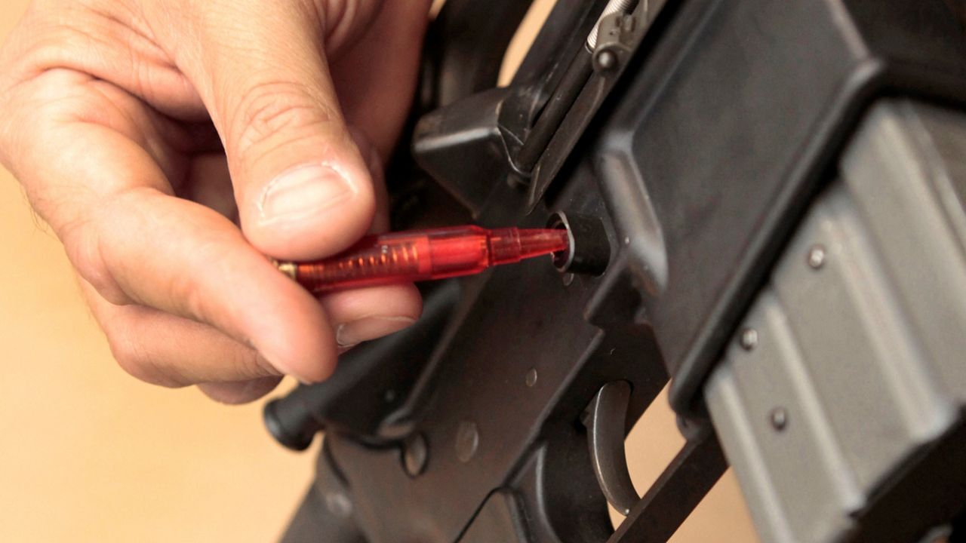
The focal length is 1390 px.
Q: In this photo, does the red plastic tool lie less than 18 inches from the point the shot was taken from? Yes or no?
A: yes
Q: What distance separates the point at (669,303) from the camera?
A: 9.4 inches
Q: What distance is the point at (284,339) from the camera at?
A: 9.5 inches
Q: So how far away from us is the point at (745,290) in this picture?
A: 8.8 inches
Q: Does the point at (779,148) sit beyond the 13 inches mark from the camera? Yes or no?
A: no
